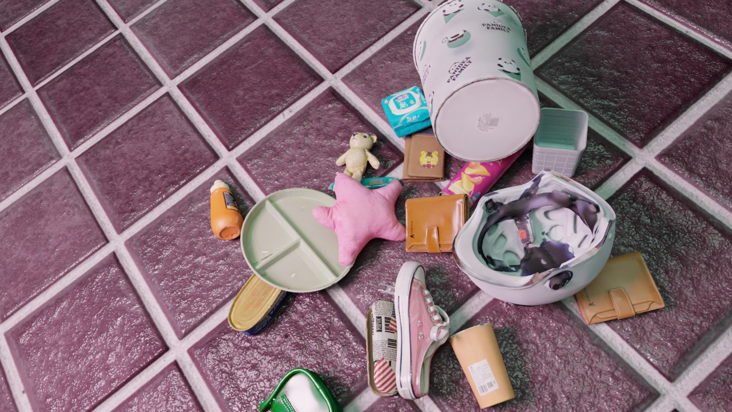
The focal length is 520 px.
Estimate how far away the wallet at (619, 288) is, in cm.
90.2
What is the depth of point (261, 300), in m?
0.988
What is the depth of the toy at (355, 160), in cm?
109.8
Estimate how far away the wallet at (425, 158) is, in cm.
109.4
